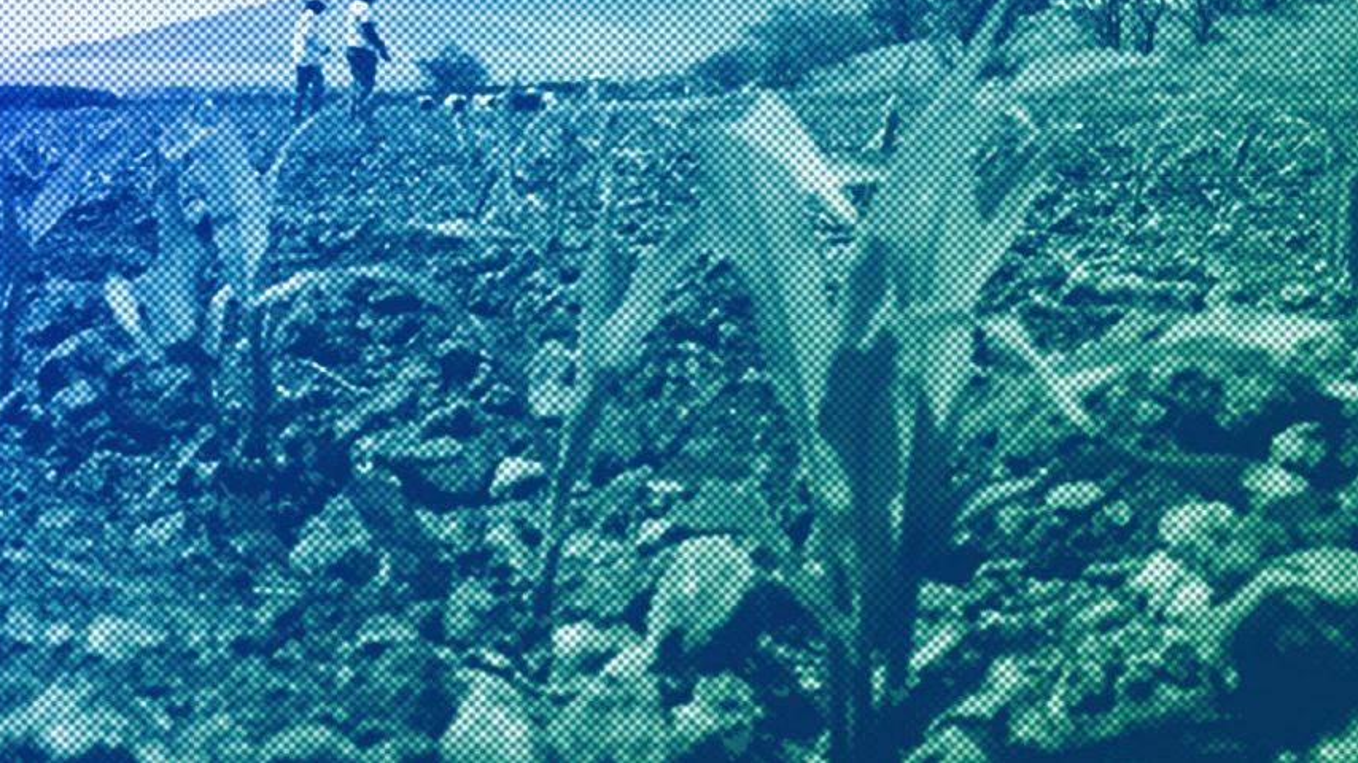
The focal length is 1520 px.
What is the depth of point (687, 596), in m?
0.771
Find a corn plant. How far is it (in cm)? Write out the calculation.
Pixel: (597, 361)
Opposite edges: (536, 609), (608, 174)
Span in the image = sqrt((608 - 536)^2 + (609 - 174)^2) = 441 px
Physical span: about 22.3 cm
Depth = focal length * physical span / span in the image = 1520 * 22.3 / 441 = 76.9 cm
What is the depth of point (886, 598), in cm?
64.6
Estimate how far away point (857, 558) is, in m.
0.635
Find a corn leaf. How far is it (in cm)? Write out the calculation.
Pixel: (773, 250)
Opposite edges: (741, 124), (807, 422)
Span in the image = sqrt((807 - 741)^2 + (422 - 124)^2) = 305 px
Physical span: about 12.8 cm
Depth = focal length * physical span / span in the image = 1520 * 12.8 / 305 = 63.8 cm
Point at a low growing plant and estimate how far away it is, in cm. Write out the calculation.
Pixel: (873, 352)
Opposite edges: (856, 757), (999, 7)
Span in the image = sqrt((999 - 856)^2 + (757 - 7)^2) = 764 px
Physical span: about 32.1 cm
Depth = focal length * physical span / span in the image = 1520 * 32.1 / 764 = 63.9 cm
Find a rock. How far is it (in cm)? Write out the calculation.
Pixel: (431, 466)
Opposite edges: (355, 445), (487, 480)
Span in the image = sqrt((487 - 355)^2 + (480 - 445)^2) = 137 px
Physical span: about 9.1 cm
Depth = focal length * physical span / span in the image = 1520 * 9.1 / 137 = 101.0 cm
